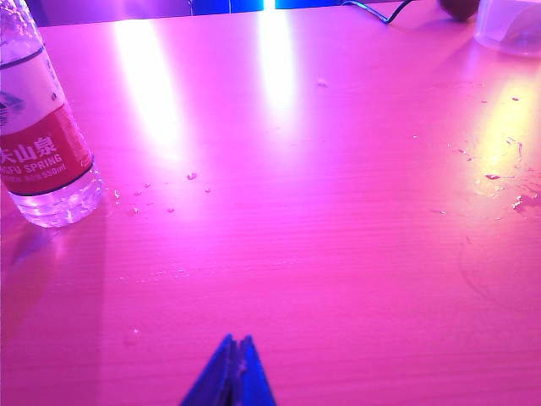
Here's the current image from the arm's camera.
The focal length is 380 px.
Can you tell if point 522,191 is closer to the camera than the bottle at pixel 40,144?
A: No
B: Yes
A
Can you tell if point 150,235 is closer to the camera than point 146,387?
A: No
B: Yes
A
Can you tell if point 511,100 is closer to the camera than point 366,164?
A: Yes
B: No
B
